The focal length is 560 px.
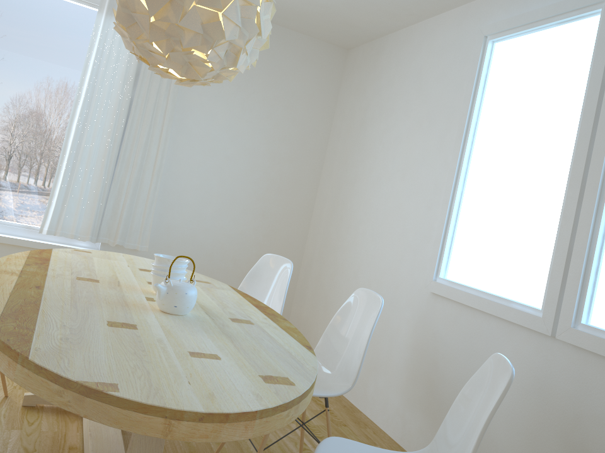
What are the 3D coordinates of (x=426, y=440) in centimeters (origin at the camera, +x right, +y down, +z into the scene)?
(67, 115, 310)

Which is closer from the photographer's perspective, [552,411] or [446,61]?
[552,411]

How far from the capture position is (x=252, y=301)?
2.65 metres

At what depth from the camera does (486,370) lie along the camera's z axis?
1.79 m

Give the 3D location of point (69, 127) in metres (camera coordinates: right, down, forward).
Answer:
(-1.75, -0.74, 4.14)

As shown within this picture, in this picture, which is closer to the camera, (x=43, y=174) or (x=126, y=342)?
(x=126, y=342)

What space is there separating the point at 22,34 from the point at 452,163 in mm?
3239

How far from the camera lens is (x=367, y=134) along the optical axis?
14.2ft

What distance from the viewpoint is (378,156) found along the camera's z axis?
4117mm

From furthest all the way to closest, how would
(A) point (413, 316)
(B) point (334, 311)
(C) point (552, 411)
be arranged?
(B) point (334, 311) > (A) point (413, 316) > (C) point (552, 411)

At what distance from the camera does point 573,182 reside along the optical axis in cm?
243

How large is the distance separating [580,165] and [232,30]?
1587mm

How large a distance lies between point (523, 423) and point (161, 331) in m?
1.69

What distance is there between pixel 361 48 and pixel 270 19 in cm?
267

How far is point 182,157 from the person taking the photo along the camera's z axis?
451 cm

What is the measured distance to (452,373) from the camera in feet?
9.85

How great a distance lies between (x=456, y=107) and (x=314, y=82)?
5.93ft

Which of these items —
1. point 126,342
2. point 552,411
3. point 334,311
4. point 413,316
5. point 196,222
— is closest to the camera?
point 126,342

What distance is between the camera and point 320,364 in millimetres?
2696

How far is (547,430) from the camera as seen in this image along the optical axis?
241 cm

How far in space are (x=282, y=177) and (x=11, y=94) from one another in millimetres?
2199

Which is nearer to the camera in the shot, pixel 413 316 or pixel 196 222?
pixel 413 316

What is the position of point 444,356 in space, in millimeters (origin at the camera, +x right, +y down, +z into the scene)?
(769, 701, 3077)
